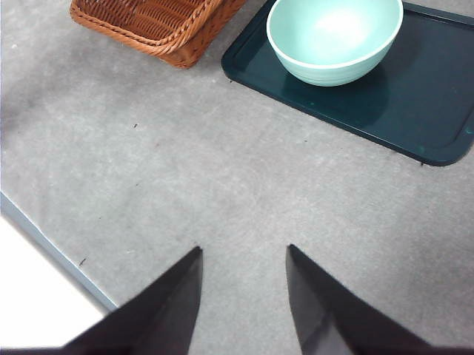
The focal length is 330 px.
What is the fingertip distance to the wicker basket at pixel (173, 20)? 15.8 inches
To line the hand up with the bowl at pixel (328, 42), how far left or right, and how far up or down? right by 3.6 inches, up by 3.0 inches
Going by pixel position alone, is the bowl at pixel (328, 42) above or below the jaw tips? above
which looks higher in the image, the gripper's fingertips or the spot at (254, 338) the gripper's fingertips
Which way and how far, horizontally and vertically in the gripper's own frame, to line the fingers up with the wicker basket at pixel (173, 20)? left by 3.6 inches, up by 4.1 inches
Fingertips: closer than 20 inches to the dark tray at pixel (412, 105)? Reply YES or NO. YES
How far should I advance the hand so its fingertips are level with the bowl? 11.2 inches
